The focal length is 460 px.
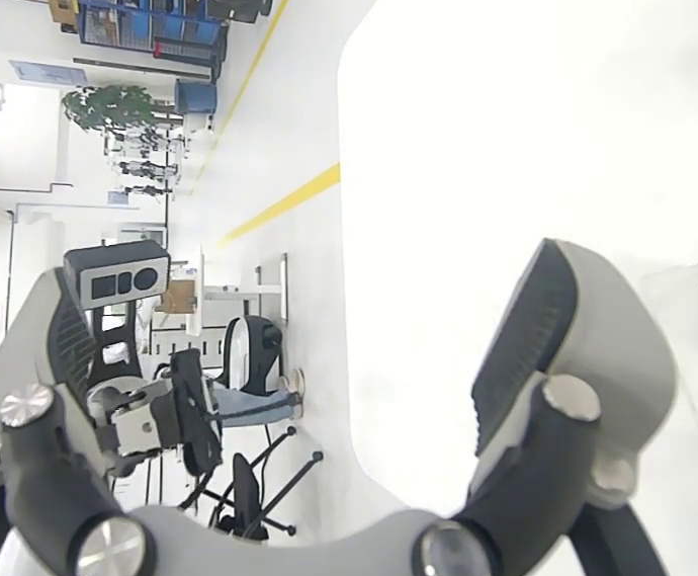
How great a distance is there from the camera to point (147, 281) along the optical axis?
1.017 feet

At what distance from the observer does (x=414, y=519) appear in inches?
2.64

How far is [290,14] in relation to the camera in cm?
288.4

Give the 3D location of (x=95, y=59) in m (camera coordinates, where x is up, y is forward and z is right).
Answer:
(2.408, 4.158, -2.673)

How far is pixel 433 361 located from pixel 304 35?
9.017 ft

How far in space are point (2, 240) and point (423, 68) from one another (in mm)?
7384

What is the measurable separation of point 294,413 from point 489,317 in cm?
261.1

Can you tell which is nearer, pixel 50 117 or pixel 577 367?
pixel 577 367

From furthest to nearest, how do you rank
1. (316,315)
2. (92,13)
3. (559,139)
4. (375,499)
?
(92,13) > (316,315) > (375,499) > (559,139)

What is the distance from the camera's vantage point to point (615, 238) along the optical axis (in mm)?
297

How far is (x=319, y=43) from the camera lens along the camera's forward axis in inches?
96.47

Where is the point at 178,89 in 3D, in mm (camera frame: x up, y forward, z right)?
(2289, 4725, -1975)

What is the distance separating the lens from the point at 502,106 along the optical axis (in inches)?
14.52

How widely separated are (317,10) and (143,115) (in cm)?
349.2

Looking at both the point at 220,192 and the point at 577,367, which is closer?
the point at 577,367

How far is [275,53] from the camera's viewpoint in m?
3.185

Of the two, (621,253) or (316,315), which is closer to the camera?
(621,253)

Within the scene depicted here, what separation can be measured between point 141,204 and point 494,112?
7.002 metres

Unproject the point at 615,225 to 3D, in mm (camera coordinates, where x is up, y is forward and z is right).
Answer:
(41, 296, 158)

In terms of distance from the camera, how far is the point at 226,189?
4463 millimetres

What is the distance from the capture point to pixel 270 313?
10.590ft

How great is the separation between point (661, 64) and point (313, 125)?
96.03 inches

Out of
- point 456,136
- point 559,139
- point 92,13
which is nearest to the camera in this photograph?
point 559,139
